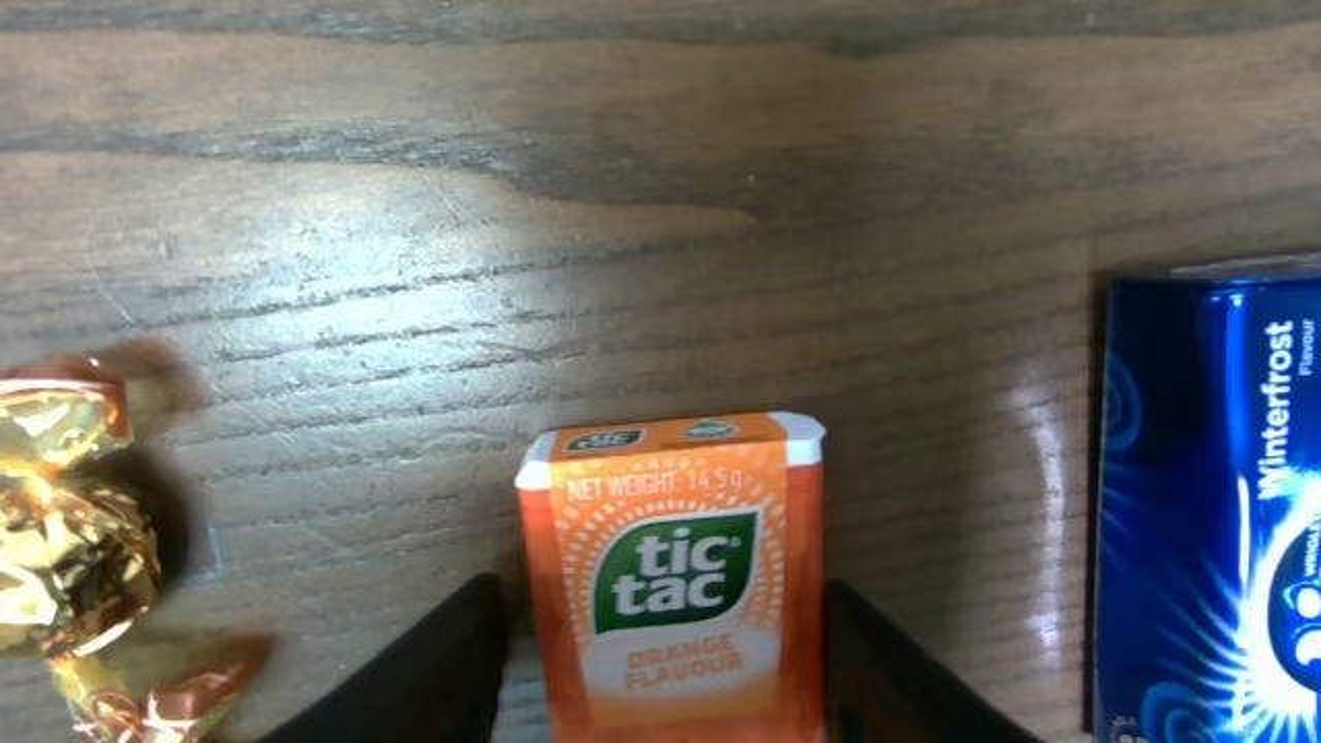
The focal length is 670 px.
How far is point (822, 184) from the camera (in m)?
0.09
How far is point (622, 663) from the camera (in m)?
0.08
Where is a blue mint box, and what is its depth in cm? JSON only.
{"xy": [1208, 580], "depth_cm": 8.3}
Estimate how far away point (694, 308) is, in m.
0.09
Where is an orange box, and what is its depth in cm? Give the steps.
Position in the image: (671, 504)
Endpoints: (531, 577), (820, 577)
Span in pixels = 820 − 531 = 289 px
True span ≈ 3.5 cm
Depth = focal length × true span ÷ span in pixels = 670 × 3.5 ÷ 289 = 8.1 cm
